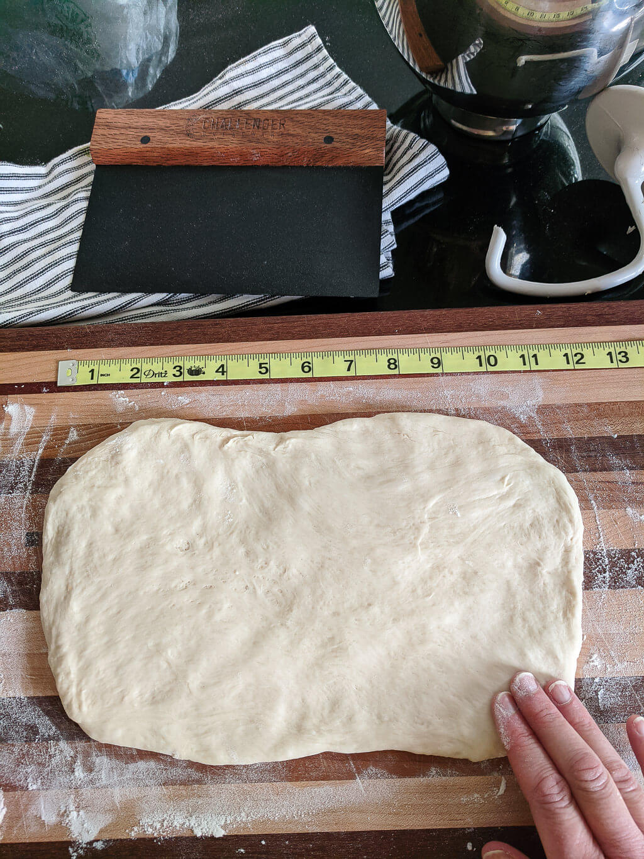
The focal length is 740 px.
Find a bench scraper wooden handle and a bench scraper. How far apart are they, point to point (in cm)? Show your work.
Bench scraper wooden handle: pixel (239, 136), depth ≈ 45.5 cm
Bench scraper: pixel (234, 202), depth ≈ 45.4 cm
Gap across the image ≈ 4.2 cm
Depth gap = 45.5 - 45.4 = 0.1 cm
Distance = √(gap across the image² + depth gap²) = √(4.2² + 0.1²) = 4.2 cm
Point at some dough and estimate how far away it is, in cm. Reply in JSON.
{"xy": [307, 586], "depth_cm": 38.3}
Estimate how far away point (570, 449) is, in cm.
41.8
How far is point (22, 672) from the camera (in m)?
0.395
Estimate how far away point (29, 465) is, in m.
0.424
